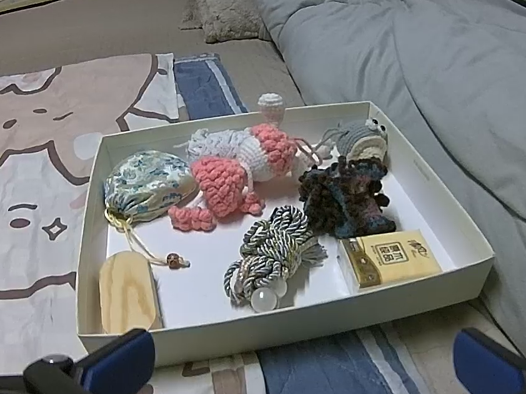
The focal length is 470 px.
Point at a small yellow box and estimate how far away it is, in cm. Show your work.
Position in the image: (372, 261)
Opposite edges: (341, 267), (429, 248)
Size in pixels = sqrt((429 - 341)**2 + (267 - 248)**2) = 90 px
Actual size ~ 7.5 cm
Depth = focal length * actual size / size in pixels = 470 * 7.5 / 90 = 39.2 cm
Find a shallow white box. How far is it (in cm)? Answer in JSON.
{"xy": [202, 326], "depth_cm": 29.1}
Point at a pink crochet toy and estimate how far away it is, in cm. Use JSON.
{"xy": [227, 160], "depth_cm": 43.3}
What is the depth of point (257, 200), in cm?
44.3
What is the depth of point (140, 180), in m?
0.44
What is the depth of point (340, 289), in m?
0.38
